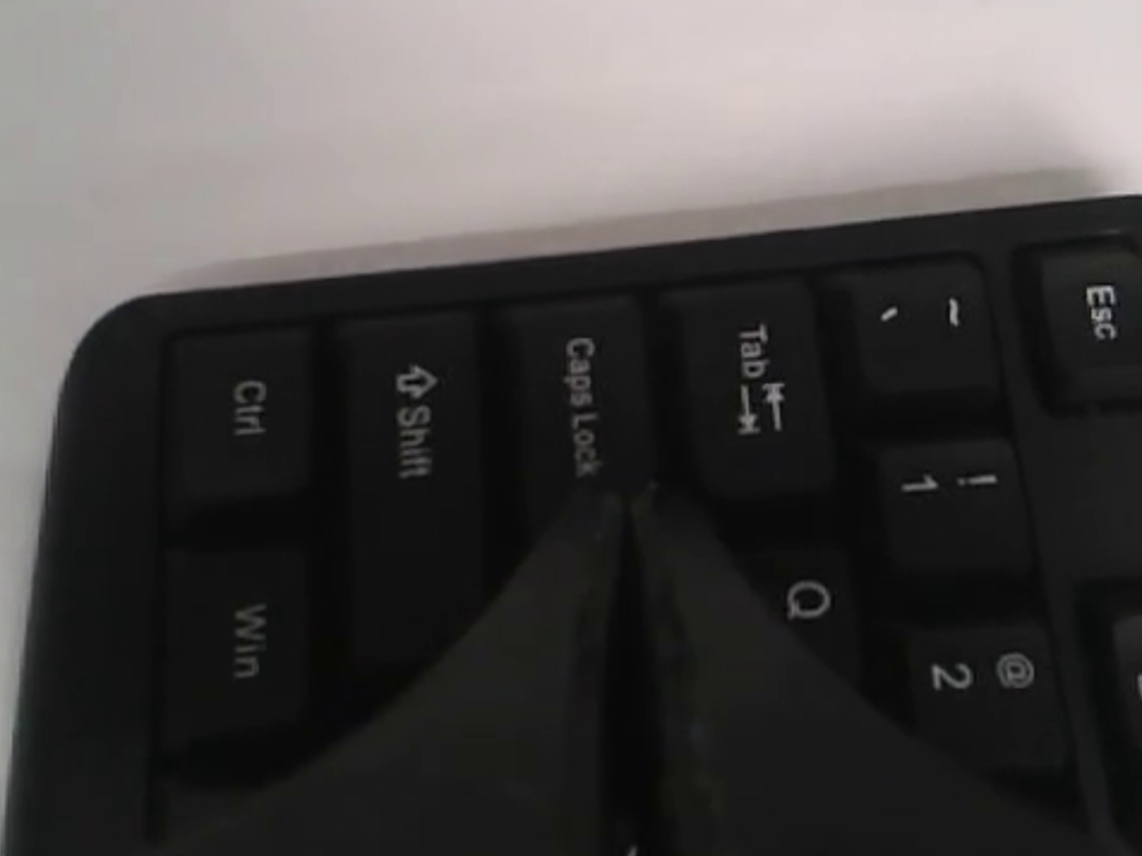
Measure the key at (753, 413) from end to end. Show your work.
True size ~ 2.3 cm
Edge pixels: (735, 286), (765, 497)
Size in the image = sqrt((765 - 735)**2 + (497 - 286)**2) = 213 px
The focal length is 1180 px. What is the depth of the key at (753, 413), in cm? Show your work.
Distance from the camera = focal length * true size / size in the image = 1180 * 2.3 / 213 = 12.7 cm
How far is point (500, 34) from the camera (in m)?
0.160
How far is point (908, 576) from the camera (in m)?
0.121
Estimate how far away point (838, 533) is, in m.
0.123
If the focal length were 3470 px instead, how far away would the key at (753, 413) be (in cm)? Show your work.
Distance from the camera = focal length * true size / size in the image = 3470 * 2.3 / 213 = 37.5 cm
